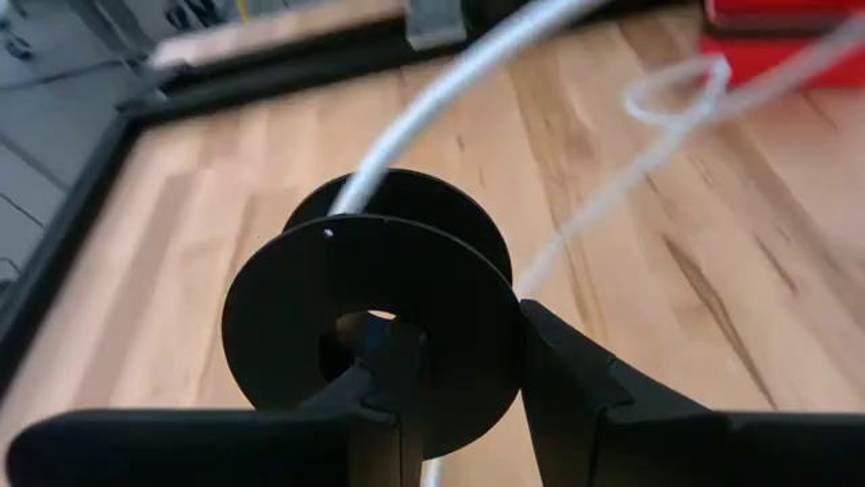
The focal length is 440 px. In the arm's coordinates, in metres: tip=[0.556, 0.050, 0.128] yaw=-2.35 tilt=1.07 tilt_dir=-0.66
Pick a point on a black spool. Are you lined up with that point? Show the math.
Black spool: pixel (372, 325)
Going straight down, the gripper lands at: (476, 324)
Error right in the image ≈ -0.023 m
Error up in the image ≈ -0.003 m
Image right, in the arm's axes = (cos(yaw), sin(yaw)) = (cos(-2.35), sin(-2.35)) = (-0.703, -0.711)
Image up, in the arm's axes = (-sin(yaw), cos(yaw)) = (0.711, -0.703)
Move = error right · image right + error up · image up = -0.023 · (-0.703, -0.711) + (-0.003) · (0.711, -0.703) = (0.014, 0.018) m
Target = tip + move = (0.556, 0.050) + (0.014, 0.018) = (0.570, 0.068) m
Length of the move = √(0.014² + 0.018²) = 0.023 m
Lined up (within 0.02 m)? 0.023 ≥ 0.02, so no
